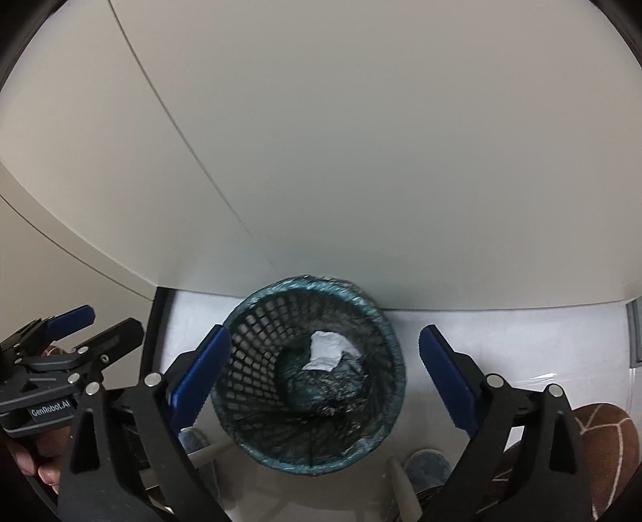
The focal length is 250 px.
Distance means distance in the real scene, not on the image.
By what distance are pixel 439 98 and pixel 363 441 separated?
34.9 cm

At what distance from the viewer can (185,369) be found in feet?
0.240

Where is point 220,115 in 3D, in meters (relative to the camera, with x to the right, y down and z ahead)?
(-0.064, -0.088, 0.120)

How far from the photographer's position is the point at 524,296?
13.54 inches

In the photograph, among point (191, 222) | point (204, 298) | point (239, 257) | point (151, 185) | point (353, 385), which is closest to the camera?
point (151, 185)

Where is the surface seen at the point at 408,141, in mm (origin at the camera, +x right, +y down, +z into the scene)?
(47, -70, 127)

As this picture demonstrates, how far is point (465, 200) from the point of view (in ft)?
0.536

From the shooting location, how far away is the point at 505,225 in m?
0.179

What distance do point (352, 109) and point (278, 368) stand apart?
1.690ft

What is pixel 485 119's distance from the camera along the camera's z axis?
9.9 cm

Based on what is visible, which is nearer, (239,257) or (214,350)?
(214,350)

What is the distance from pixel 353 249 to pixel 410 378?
1.273ft

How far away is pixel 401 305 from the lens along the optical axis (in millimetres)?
431

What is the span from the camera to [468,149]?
12.2 cm

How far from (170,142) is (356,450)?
375 millimetres

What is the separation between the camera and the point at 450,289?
339 mm

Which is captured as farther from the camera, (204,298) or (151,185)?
(204,298)
